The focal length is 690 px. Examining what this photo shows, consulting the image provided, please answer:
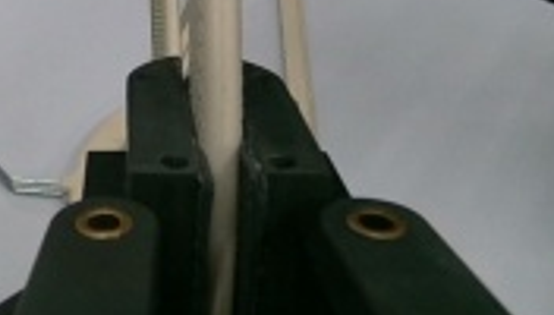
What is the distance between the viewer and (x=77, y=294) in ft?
0.20

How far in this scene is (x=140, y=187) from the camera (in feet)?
0.26

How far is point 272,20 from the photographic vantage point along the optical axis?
1.529ft

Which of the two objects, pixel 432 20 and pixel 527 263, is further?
pixel 432 20

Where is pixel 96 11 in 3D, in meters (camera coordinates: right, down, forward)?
(-0.119, -0.096, 0.434)

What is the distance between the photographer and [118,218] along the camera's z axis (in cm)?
7.3

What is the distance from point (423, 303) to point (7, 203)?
30.4 cm

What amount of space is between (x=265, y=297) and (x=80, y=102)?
32.1 cm

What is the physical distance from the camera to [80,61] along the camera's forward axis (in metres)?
0.40

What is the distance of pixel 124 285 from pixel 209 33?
3.5cm

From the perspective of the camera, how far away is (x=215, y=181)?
3.48 inches

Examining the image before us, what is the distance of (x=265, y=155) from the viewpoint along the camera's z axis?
84 mm

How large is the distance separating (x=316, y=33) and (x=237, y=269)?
0.39 m

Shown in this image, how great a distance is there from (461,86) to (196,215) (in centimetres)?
40.1

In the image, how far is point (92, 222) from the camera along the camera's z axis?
73 millimetres

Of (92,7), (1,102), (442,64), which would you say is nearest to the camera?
(1,102)

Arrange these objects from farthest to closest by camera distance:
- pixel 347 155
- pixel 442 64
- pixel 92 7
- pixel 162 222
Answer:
pixel 442 64 → pixel 92 7 → pixel 347 155 → pixel 162 222

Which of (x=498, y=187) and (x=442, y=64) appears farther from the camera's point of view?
(x=442, y=64)

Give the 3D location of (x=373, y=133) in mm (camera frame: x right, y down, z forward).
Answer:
(53, -15, 417)

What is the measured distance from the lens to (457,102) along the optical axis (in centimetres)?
45.1

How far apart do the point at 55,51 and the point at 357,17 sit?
20.9 centimetres

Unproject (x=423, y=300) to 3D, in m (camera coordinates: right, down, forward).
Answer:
(0.012, 0.012, 0.066)
